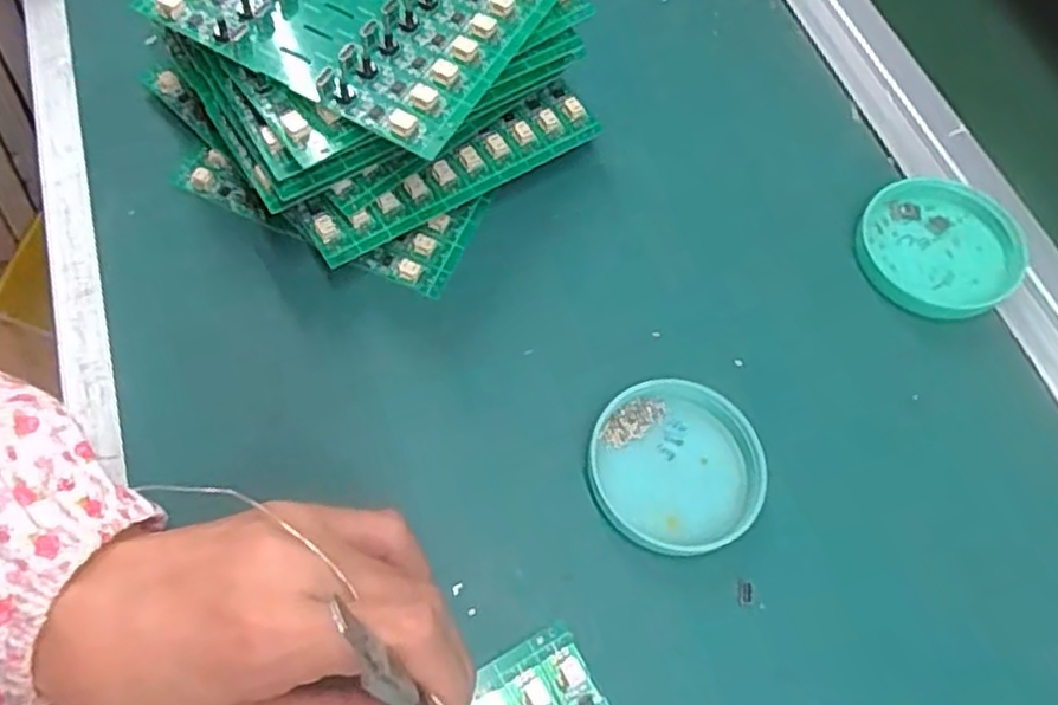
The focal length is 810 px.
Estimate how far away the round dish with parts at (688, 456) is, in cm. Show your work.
Edges: (586, 467), (767, 467)
Physical size ≈ 6.9 cm
Size in pixels = 767 − 586 = 181 px
Distance = focal length × physical size ÷ size in pixels = 810 × 6.9 ÷ 181 = 30.9 cm
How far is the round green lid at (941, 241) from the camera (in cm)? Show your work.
Edges: (855, 248), (1027, 248)
Physical size ≈ 7.7 cm
Size in pixels = 1027 − 855 = 172 px
Distance = focal length × physical size ÷ size in pixels = 810 × 7.7 ÷ 172 = 36.3 cm
